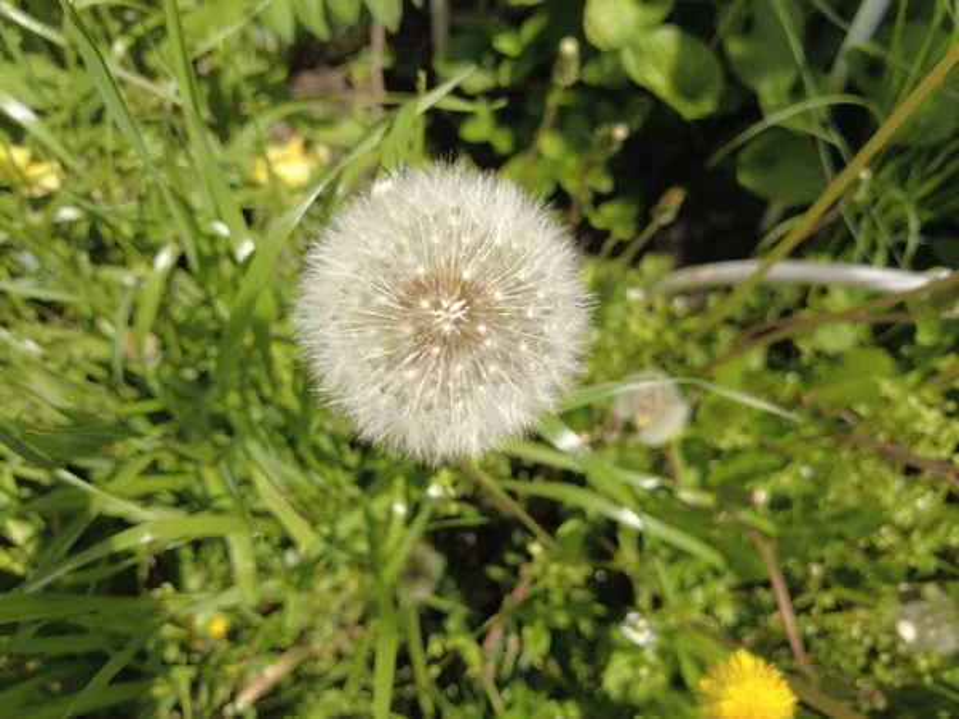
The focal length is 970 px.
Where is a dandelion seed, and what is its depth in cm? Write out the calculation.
Location: (441, 312)
Edges: (358, 430), (531, 200)
Apparent size = sqrt((531 - 358)^2 + (430 - 200)^2) = 288 px
Actual size: about 4.7 cm
Depth = focal length * actual size / apparent size = 970 * 4.7 / 288 = 15.8 cm
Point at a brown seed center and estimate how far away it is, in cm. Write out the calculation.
Location: (448, 312)
Edges: (401, 297), (488, 325)
Apparent size = sqrt((488 - 401)^2 + (325 - 297)^2) = 91 px
Actual size: about 1.5 cm
Depth = focal length * actual size / apparent size = 970 * 1.5 / 91 = 16.0 cm
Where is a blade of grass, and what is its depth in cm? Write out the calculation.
Location: (288, 226)
Edges: (218, 376), (470, 69)
Apparent size = sqrt((470 - 218)^2 + (376 - 69)^2) = 397 px
Actual size: about 6.4 cm
Depth = focal length * actual size / apparent size = 970 * 6.4 / 397 = 15.6 cm
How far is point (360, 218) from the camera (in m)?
0.16
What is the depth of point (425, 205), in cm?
15.9
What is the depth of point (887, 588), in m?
0.20
